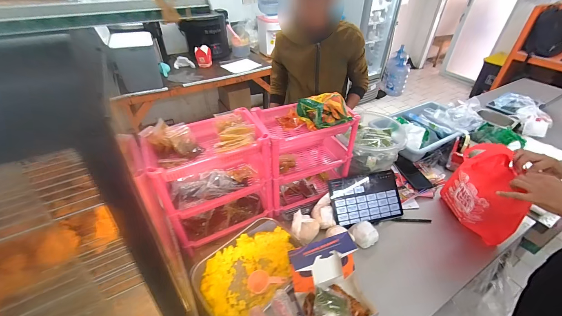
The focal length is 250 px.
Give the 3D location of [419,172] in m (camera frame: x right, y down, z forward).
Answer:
(0.579, 0.059, 1.030)

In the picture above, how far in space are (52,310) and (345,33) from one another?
49.11 inches

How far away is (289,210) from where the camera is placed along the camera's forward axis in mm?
859

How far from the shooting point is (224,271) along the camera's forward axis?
0.715 m

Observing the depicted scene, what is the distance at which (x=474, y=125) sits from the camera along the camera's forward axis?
1157mm

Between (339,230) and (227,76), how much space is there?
5.482 ft

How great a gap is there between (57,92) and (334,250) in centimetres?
60.4

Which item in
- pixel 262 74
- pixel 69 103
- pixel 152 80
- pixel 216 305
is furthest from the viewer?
pixel 262 74

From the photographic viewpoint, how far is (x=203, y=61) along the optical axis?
217.5 cm

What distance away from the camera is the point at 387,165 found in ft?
2.959

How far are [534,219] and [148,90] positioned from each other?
2201 mm

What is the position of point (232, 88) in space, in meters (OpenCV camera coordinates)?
(-0.524, -0.763, 2.726)

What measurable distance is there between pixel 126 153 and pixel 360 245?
698 millimetres

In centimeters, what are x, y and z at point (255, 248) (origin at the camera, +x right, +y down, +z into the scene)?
(-7.7, 27.6, 76.2)

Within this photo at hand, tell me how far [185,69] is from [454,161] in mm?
2109

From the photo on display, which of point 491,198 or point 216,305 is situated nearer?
point 216,305

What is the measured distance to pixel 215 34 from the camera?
220.7 centimetres

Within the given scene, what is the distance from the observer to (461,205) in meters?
0.807

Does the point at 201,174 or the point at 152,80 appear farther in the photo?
the point at 152,80

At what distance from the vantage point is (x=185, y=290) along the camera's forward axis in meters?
0.596

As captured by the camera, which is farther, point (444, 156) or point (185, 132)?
point (444, 156)

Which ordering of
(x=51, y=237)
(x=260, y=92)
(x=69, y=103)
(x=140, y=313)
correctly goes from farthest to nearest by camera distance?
(x=260, y=92) → (x=140, y=313) → (x=51, y=237) → (x=69, y=103)

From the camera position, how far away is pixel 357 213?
0.850m
